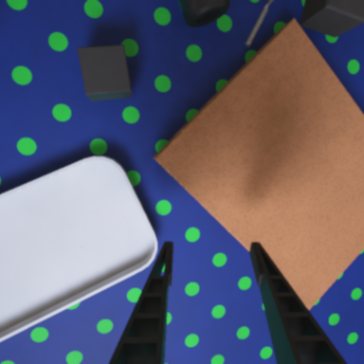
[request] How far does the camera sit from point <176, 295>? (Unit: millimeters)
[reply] approximately 223 mm
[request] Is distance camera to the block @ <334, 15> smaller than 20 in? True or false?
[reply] true
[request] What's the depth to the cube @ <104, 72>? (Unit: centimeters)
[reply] approximately 16.8 cm
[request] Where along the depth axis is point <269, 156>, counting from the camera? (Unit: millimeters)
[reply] approximately 199 mm
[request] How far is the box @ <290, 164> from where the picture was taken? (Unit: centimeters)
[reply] approximately 20.2 cm
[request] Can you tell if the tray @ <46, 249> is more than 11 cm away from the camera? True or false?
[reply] true
